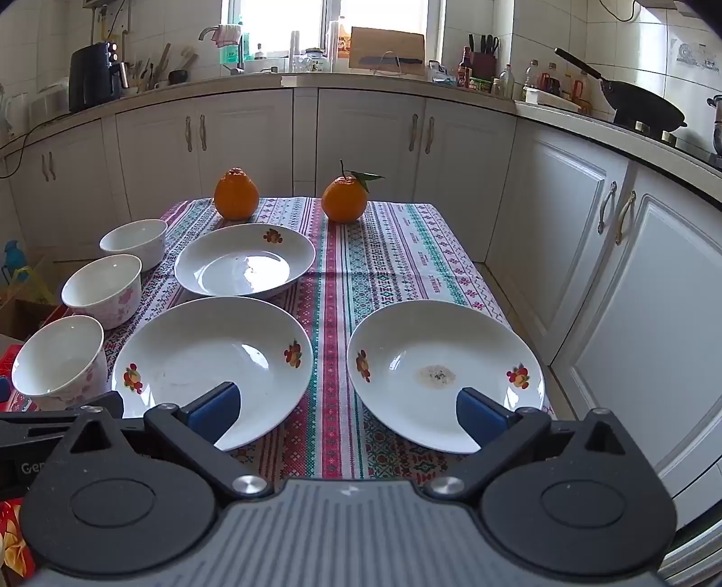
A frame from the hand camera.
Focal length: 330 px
- Range to the patterned tablecloth at (x=387, y=270)?
(A) 10 inches (B) 18 inches
- B
- Could you figure out which of the near-centre plate at (x=208, y=361) and pixel (x=411, y=48) is farther away?
(A) the near-centre plate at (x=208, y=361) (B) pixel (x=411, y=48)
- B
- Depth order question: does pixel (x=253, y=458) come after pixel (x=441, y=382) going away from the camera?
(A) No (B) Yes
- A
- What depth would a depth sensor at the camera report for pixel (x=526, y=337)?
(A) 22 inches (B) 42 inches
- B
- camera to pixel (x=374, y=167) longer than camera to pixel (x=194, y=267)?
(A) No (B) Yes
- B
